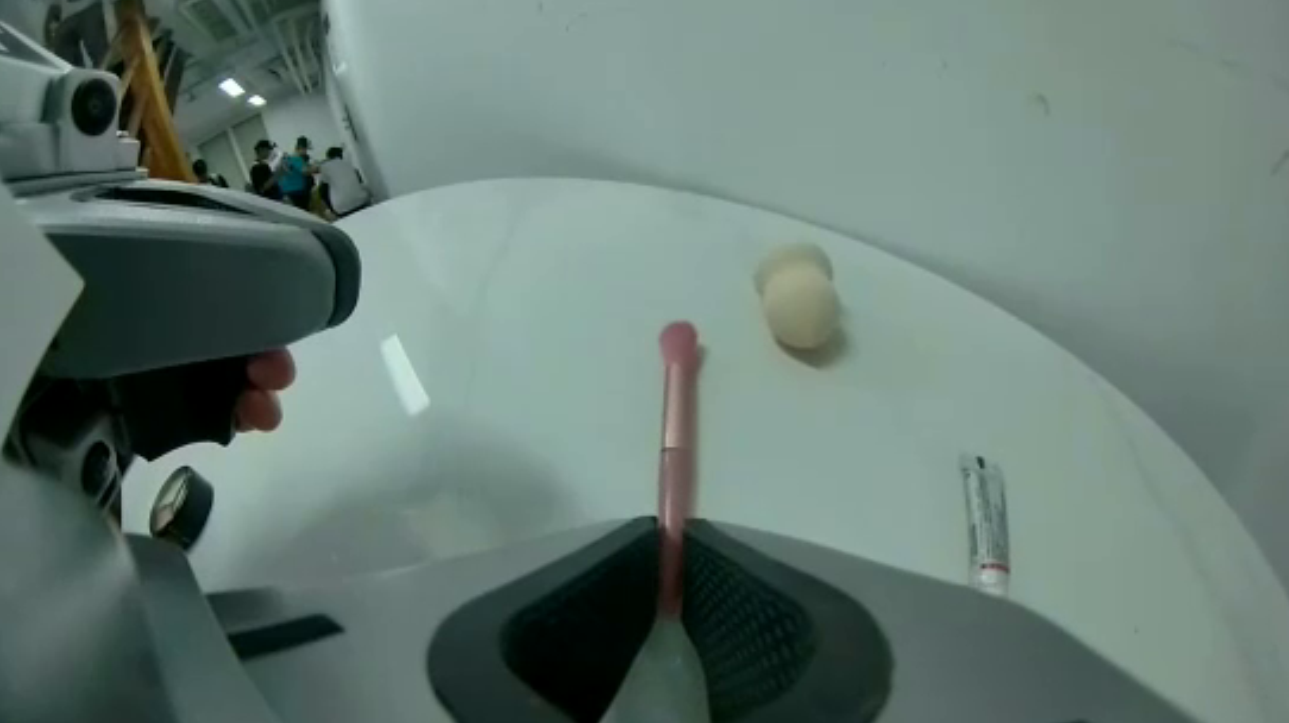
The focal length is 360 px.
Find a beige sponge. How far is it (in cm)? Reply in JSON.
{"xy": [800, 300], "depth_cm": 15.8}
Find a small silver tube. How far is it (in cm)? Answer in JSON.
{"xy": [983, 524], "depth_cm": 10.5}
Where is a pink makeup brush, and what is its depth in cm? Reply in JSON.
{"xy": [676, 426], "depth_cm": 14.6}
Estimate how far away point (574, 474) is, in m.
0.138
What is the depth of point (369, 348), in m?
0.202
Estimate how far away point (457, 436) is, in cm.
15.2
